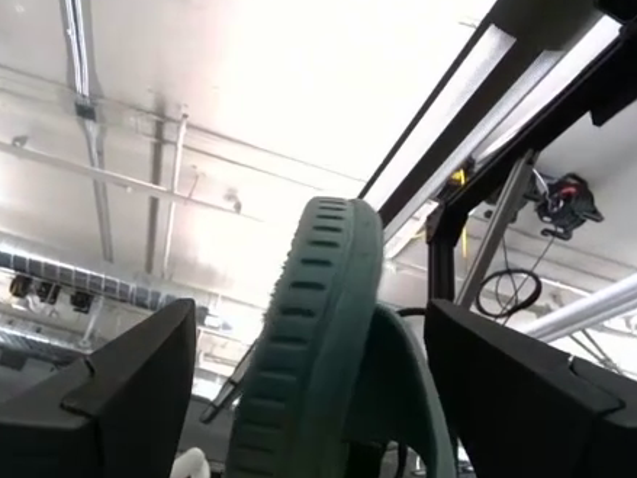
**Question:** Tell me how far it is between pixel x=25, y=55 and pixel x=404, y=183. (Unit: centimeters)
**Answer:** 215.9 cm.

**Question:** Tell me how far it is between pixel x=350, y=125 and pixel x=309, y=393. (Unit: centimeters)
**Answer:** 245.5 cm.

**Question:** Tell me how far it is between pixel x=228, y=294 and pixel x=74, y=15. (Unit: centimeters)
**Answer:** 260.6 cm.

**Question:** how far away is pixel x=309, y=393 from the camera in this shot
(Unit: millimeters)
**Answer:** 86 mm.

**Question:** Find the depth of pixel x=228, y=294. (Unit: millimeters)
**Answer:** 4173 mm.

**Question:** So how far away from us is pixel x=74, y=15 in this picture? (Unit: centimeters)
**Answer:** 211.0 cm.

